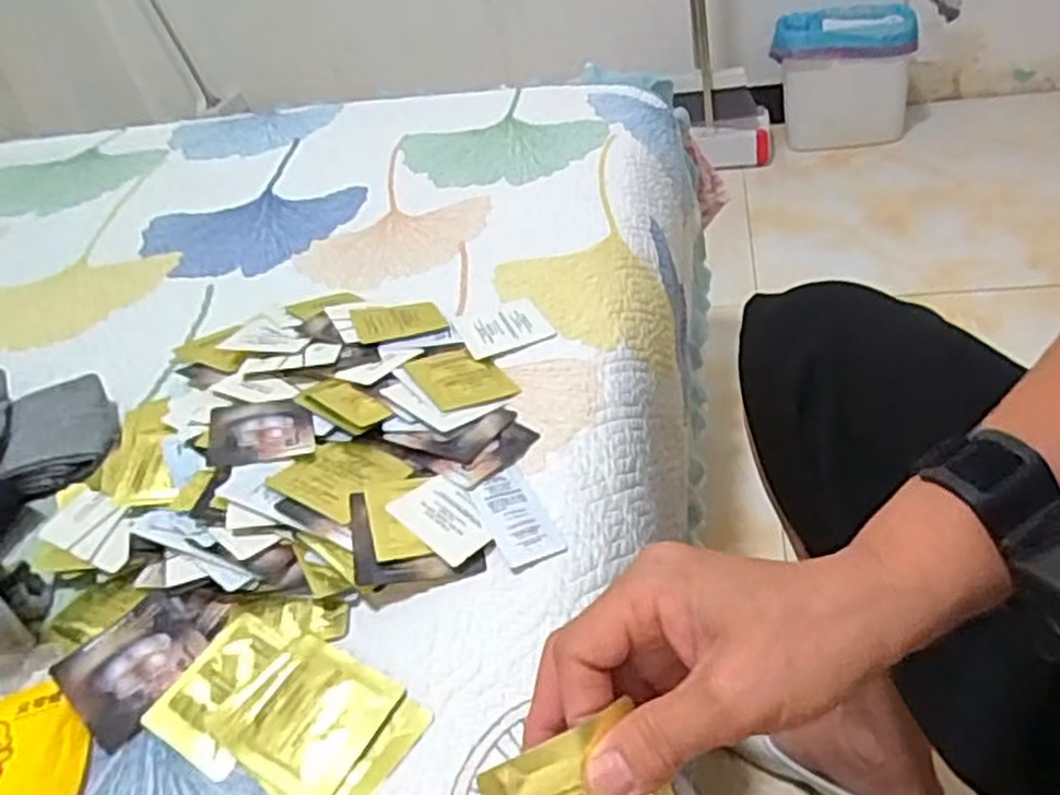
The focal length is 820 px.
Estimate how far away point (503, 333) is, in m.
0.623
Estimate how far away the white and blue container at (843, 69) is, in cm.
176.1
